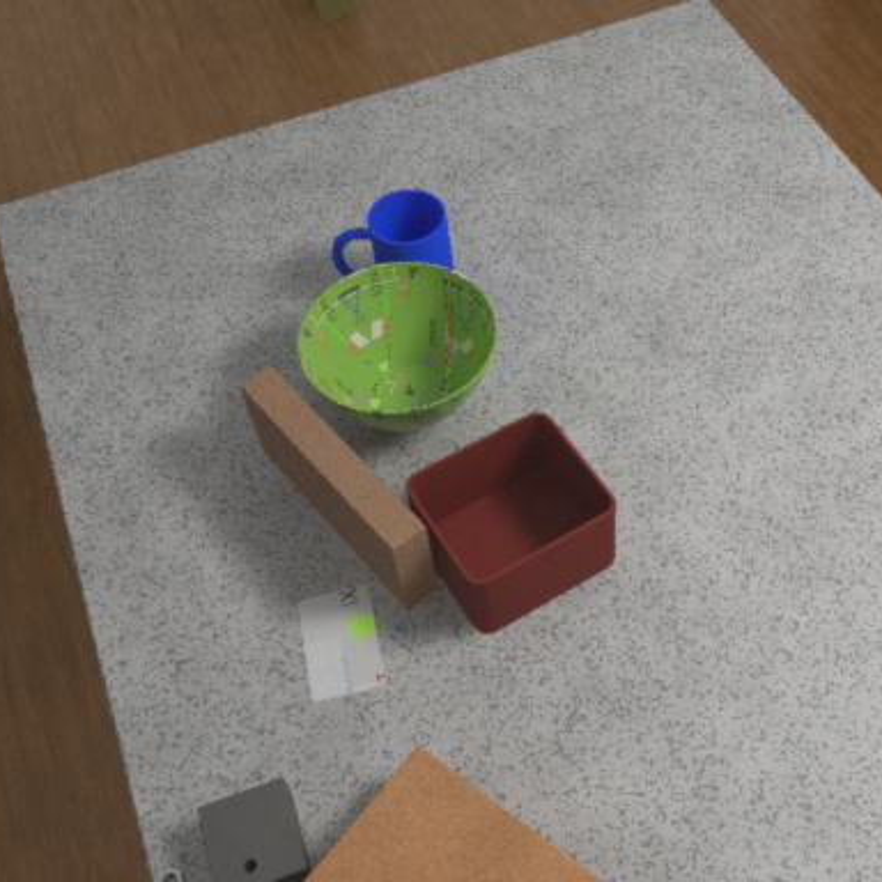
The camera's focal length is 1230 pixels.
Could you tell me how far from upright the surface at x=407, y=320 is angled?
Approx. 31 deg

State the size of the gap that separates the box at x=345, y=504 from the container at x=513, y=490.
Approx. 0.2 inches

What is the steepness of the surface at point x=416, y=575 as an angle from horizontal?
Approx. 90 deg

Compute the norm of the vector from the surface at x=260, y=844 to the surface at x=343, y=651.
Approx. 6.2 inches

